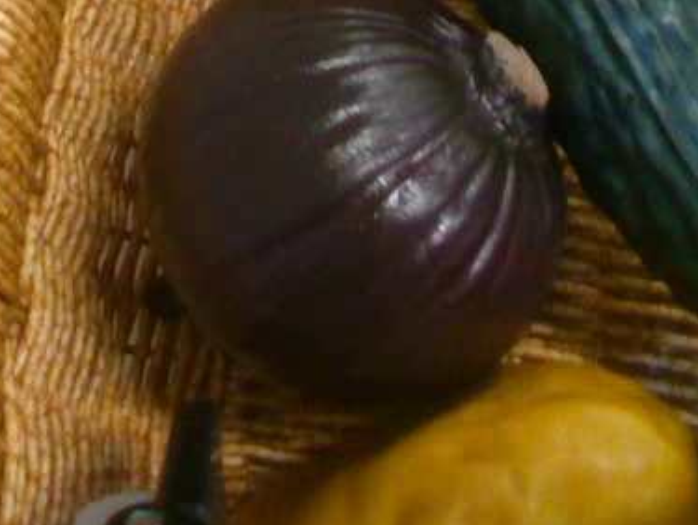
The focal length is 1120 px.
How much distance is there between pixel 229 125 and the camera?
18.1cm

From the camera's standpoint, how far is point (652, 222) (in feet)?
0.67

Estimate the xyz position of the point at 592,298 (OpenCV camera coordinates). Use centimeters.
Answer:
(5.2, 0.8, 24.7)

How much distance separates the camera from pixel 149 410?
0.23m

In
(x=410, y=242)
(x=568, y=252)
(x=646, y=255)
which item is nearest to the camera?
(x=410, y=242)

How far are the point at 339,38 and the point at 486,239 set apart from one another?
0.04 metres

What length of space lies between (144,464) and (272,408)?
3.0 centimetres

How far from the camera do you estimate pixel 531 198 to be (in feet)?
0.63

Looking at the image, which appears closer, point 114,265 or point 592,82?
point 592,82

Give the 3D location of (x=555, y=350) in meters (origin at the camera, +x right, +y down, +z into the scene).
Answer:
(0.044, 0.019, 0.245)

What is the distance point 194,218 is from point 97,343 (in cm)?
5.4

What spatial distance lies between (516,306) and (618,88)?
41mm

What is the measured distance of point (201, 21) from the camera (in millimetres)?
195

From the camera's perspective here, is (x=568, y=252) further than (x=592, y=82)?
Yes

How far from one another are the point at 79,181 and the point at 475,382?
0.09 m

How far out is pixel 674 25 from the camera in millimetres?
193

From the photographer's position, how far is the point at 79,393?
0.720 ft

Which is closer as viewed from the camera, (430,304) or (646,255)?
(430,304)

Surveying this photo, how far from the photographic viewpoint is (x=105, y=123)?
228 millimetres

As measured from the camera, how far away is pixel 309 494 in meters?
0.20

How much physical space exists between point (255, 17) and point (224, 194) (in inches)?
1.25

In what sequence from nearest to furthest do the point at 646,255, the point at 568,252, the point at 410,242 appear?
1. the point at 410,242
2. the point at 646,255
3. the point at 568,252

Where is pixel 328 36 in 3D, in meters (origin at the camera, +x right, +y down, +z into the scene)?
(-0.003, -0.037, 0.183)
